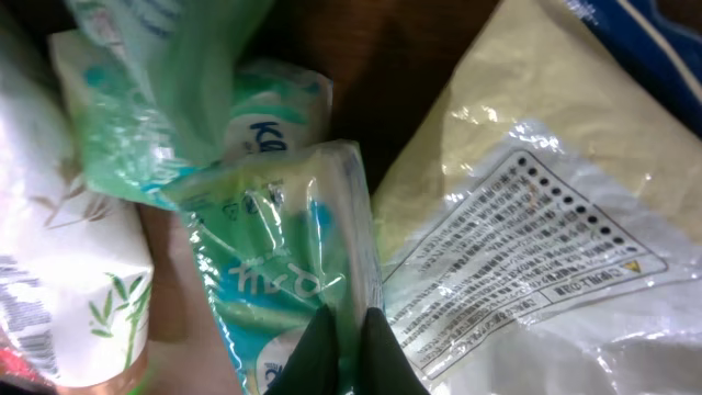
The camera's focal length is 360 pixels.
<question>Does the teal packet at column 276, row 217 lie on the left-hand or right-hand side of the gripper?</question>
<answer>The answer is left.</answer>
